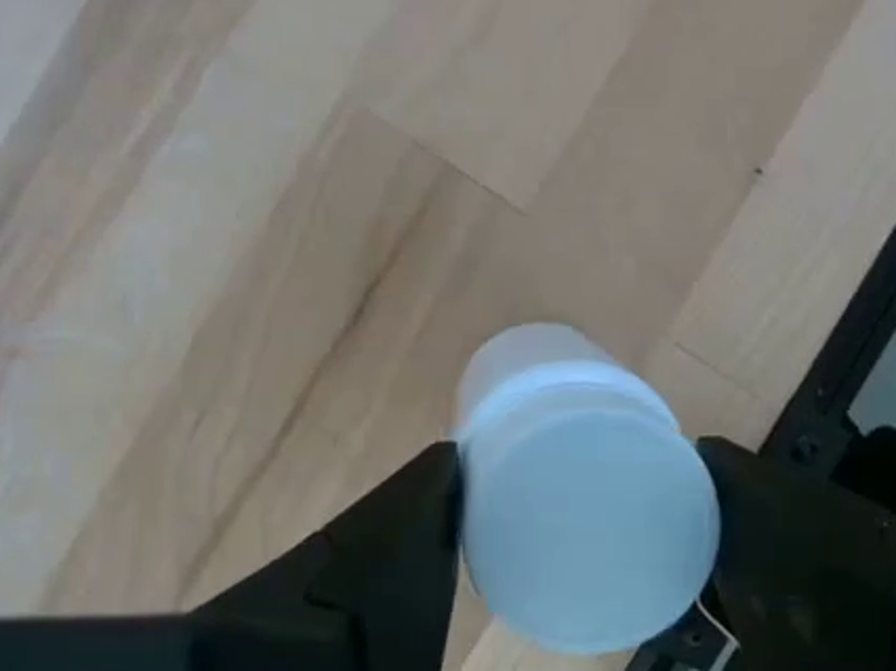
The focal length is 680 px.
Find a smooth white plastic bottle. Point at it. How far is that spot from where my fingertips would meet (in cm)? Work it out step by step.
Where the fingertips would meet: pixel (573, 460), depth ≈ 11.0 cm
Smooth white plastic bottle: pixel (592, 507), depth ≈ 9.0 cm
Forward = object depth − fingertip depth = 9.0 − 11.0 = -2.0 cm
Right of the fingertips ≈ 0.1 cm
Down from the fingertips ≈ 0.3 cm
Straight-line distance = √(forward² + right² + down²) = √((-2.0)² + 0.1² + 0.3²) = 2.0 cm
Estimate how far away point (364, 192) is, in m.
0.142
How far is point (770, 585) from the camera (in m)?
0.081
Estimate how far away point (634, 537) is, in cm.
9.1
